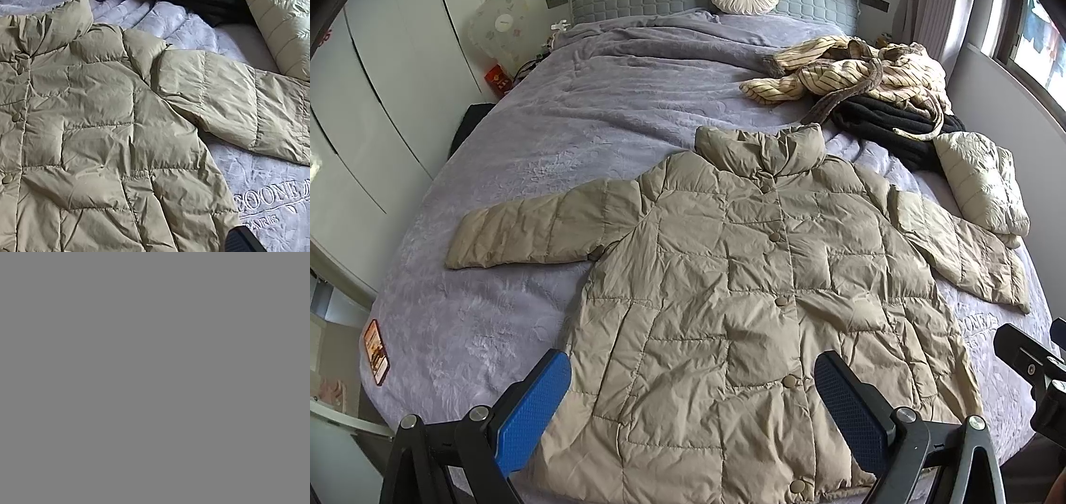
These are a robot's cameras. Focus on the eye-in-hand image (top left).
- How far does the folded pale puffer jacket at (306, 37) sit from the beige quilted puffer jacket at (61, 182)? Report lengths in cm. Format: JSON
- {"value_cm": 45.3}
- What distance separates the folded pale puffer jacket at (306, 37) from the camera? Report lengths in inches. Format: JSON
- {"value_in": 17.4}
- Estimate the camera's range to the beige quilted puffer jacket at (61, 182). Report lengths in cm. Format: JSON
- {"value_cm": 32.0}
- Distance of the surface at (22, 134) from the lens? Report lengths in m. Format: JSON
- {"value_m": 0.361}
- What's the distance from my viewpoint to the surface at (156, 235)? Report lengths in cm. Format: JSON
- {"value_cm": 29.8}
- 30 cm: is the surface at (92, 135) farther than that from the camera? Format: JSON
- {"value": true}
